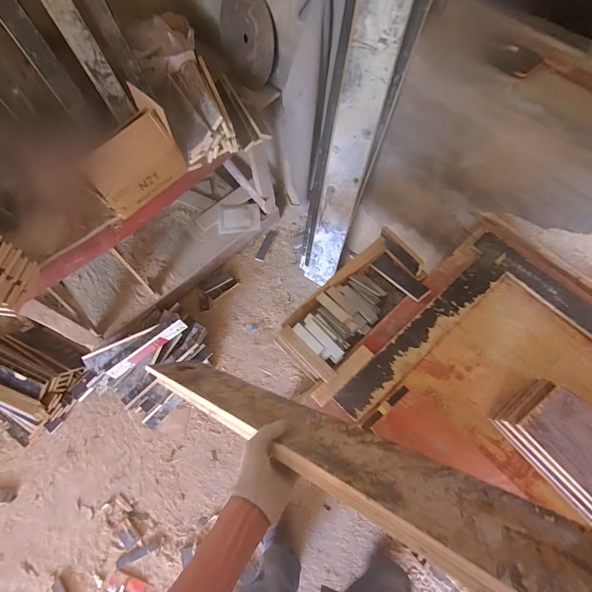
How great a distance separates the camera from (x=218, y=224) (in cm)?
169.9

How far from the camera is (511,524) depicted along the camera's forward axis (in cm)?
31.2

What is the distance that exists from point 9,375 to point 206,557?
1499 millimetres

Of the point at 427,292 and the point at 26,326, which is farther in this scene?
the point at 26,326

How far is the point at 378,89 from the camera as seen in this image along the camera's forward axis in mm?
933

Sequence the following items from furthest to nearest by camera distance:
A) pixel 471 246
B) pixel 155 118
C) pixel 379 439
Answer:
1. pixel 155 118
2. pixel 471 246
3. pixel 379 439

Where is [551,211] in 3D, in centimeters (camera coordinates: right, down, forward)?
(64.4, -20.5, 85.9)

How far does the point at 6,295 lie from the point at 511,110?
4.513 feet

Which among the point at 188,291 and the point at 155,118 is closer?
the point at 155,118

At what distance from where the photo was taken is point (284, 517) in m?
1.23

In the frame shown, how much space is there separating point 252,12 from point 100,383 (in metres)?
1.50

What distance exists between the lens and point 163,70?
128.9 centimetres

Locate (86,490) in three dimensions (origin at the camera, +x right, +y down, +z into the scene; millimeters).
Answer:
(-890, 835, 1314)

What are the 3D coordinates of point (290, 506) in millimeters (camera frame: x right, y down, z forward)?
(-23, 869, 1261)

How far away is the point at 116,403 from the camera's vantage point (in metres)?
1.44

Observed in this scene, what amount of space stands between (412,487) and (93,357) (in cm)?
141.0

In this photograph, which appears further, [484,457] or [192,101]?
[192,101]

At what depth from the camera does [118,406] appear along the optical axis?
4.725ft

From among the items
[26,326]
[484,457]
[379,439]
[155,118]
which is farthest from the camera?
[26,326]

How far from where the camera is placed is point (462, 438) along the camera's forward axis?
75.4cm

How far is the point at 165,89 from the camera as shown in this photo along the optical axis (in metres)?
1.27

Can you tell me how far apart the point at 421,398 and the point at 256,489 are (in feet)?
1.69

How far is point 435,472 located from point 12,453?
1.75m
